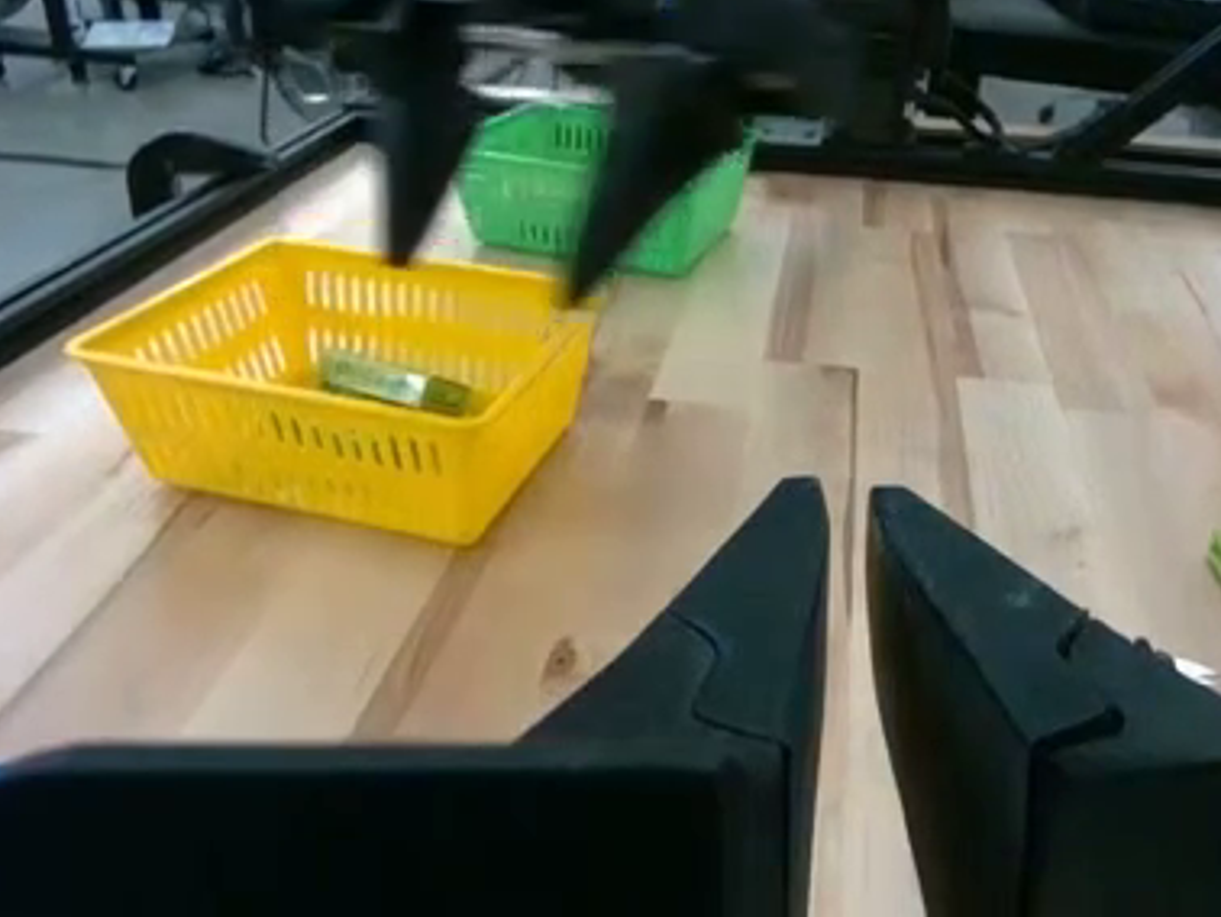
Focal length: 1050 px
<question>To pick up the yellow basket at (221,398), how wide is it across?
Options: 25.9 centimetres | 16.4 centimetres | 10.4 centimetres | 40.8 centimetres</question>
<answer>16.4 centimetres</answer>
